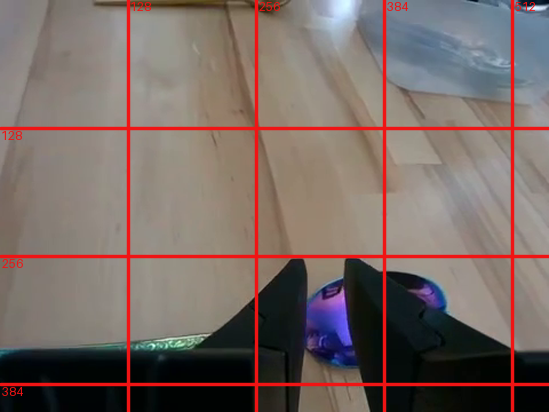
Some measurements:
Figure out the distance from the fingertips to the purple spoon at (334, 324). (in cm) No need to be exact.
6

